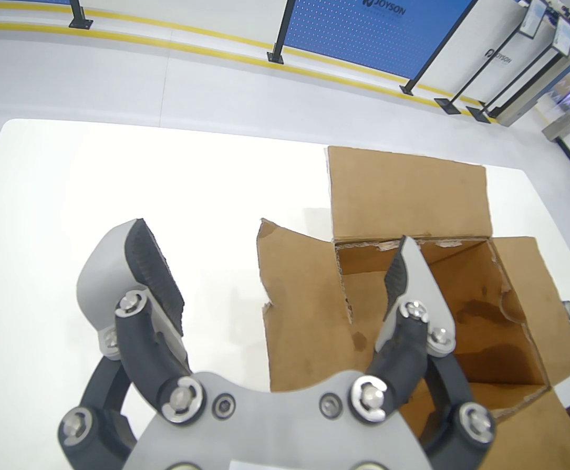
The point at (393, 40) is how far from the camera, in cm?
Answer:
Approx. 215.1 cm.
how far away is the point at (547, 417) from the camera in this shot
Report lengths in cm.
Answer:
Approx. 28.4 cm.
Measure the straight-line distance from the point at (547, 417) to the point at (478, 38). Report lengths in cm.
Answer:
Approx. 327.0 cm.
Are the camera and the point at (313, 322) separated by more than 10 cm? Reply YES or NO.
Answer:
YES.
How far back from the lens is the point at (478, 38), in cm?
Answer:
Approx. 220.9 cm.
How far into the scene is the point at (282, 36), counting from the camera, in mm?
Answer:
Approx. 2000 mm.
